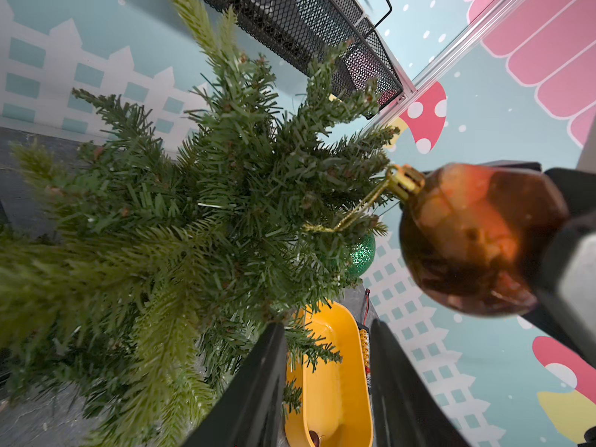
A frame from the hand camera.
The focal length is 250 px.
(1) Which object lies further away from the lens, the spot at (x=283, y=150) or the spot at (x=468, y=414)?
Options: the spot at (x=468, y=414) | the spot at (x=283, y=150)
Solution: the spot at (x=468, y=414)
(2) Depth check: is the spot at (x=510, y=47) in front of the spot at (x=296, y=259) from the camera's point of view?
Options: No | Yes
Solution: No
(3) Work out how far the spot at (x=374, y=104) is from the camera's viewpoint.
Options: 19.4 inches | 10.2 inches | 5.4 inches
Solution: 5.4 inches
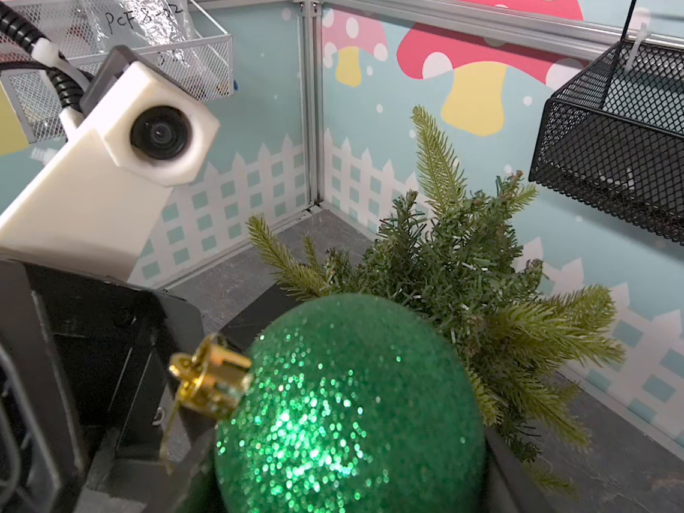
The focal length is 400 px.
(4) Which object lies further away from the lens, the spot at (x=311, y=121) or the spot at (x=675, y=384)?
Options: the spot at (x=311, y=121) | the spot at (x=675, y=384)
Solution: the spot at (x=311, y=121)
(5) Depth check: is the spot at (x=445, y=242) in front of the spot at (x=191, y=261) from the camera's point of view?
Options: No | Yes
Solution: Yes
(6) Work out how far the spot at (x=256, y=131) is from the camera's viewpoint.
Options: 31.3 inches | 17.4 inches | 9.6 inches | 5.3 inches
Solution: 31.3 inches
